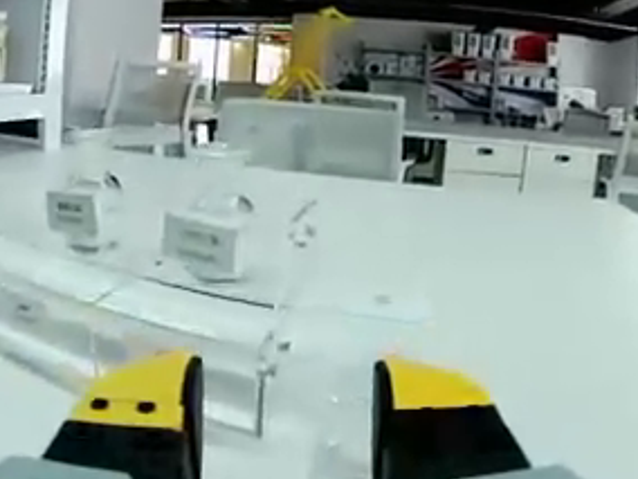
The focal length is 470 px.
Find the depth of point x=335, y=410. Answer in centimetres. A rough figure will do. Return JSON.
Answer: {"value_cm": 30}
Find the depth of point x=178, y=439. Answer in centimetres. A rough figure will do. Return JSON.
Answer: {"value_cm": 8}
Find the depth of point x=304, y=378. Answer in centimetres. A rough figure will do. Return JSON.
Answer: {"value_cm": 33}
